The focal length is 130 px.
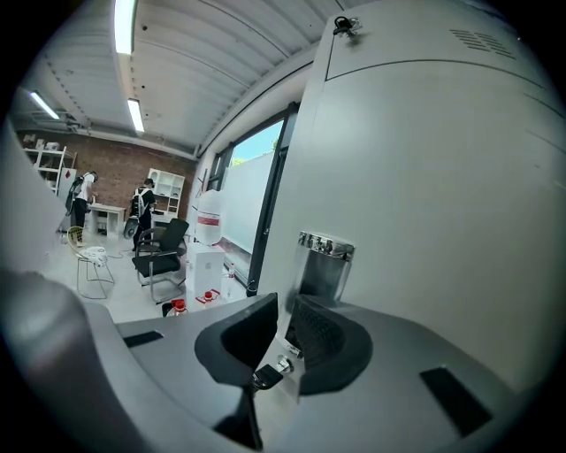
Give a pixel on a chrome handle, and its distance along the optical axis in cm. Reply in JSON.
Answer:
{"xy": [326, 264], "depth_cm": 10.2}

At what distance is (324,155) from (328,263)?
9.8cm

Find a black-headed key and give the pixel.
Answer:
(266, 378)

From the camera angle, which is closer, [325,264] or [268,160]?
[325,264]

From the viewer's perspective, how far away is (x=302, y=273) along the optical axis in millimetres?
116

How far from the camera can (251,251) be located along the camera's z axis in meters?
1.57

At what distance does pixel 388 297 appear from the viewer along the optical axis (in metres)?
0.07

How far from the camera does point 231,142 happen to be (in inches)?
95.02

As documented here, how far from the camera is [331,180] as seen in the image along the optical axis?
0.11 m

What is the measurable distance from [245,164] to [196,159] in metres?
2.85

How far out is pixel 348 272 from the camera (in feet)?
0.30

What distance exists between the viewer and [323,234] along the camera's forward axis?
4.24 inches

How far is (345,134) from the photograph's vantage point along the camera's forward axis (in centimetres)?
10.1

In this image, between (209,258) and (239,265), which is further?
(239,265)

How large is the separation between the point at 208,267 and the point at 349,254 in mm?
1333

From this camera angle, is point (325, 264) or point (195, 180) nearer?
point (325, 264)

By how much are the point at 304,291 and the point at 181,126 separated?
397.8 cm

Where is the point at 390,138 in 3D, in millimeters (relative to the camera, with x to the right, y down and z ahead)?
(80, -68, 75)

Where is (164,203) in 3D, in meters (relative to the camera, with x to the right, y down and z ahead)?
(-3.475, -0.691, 3.023)
